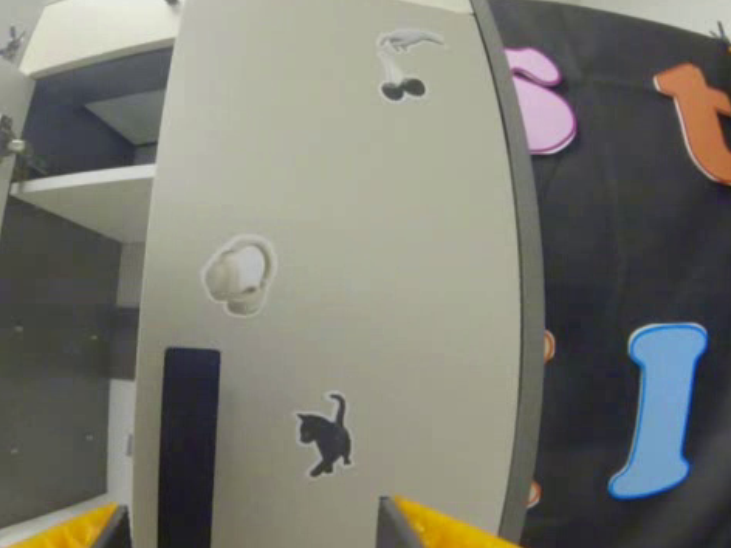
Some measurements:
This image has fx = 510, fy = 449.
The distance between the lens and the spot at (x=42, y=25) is 17.2 in.
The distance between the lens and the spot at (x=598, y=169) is 29.0 in.
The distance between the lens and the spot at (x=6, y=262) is 15.8 in.
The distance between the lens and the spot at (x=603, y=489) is 27.5 in.
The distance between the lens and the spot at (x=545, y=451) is 28.1 in.
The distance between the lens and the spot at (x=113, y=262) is 24.3 in.
